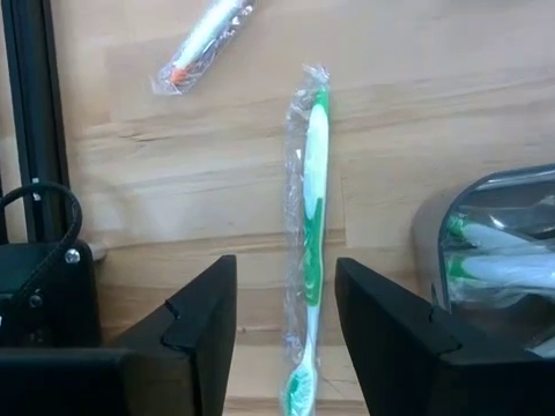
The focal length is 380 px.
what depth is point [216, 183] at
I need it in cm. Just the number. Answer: 22.3
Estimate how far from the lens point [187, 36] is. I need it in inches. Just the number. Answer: 8.6
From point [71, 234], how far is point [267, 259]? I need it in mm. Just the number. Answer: 115
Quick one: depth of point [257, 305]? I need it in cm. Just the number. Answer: 22.4
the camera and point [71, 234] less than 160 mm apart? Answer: No.
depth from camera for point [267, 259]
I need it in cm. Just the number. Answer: 22.2
